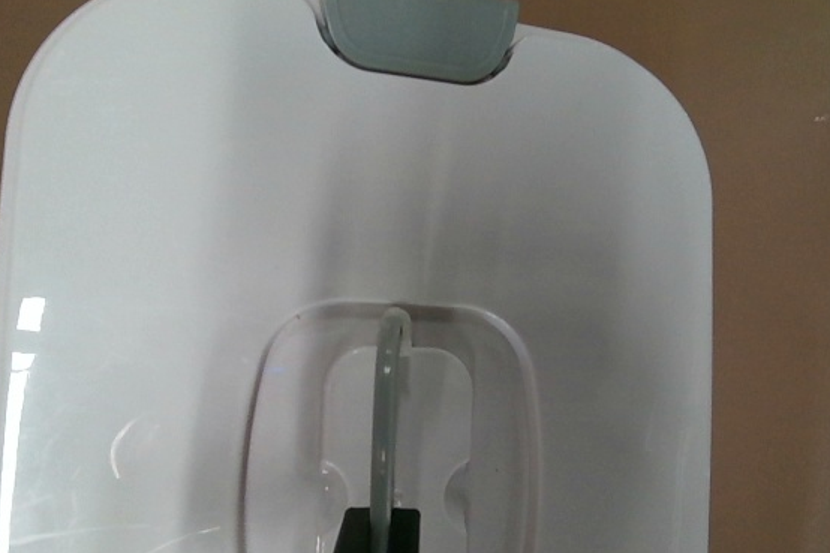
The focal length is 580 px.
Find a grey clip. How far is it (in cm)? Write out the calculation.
Pixel: (390, 26)
Edge pixels: (326, 13), (509, 47)
Size in the image = √((509 − 326)² + (47 − 13)²) = 186 px
True size ≈ 6.0 cm
Distance = focal length × true size ÷ size in the image = 580 × 6.0 ÷ 186 = 18.7 cm
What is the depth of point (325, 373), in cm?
19.0
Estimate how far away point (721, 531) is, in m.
0.38
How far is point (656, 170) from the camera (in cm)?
20.0
